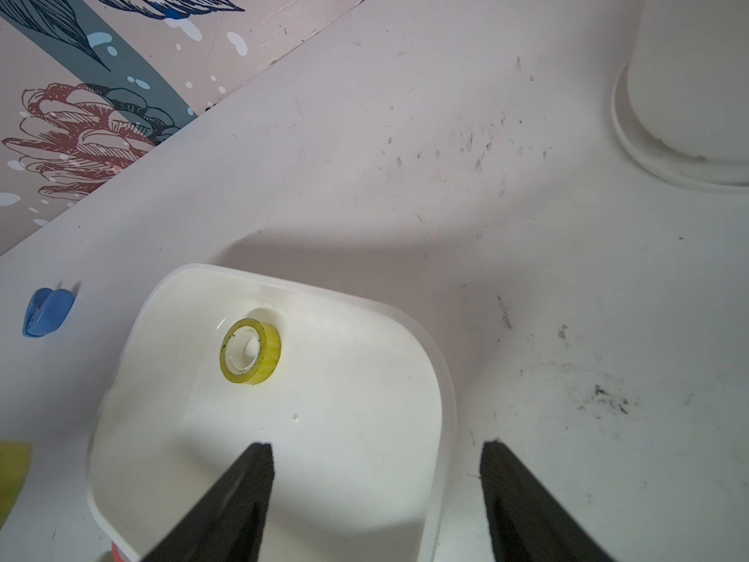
Q: The tape roll @ x=252, y=344, left of the hand or right of it? Reply in plain English.
A: Left, that's it.
Q: gripper pushed 140 mm where it points... still short of the shallow white plastic bin @ x=351, y=410?
A: Nope
Q: What is the distance between the camera and the tape roll @ x=252, y=344? Roughly is fine. Reply in plain English.
A: Around 272 mm.
Q: Give the lateral move that would center the gripper on the shallow white plastic bin @ x=351, y=410. Roughly is fine. Reply in plain English.
A: Around 16 mm left.
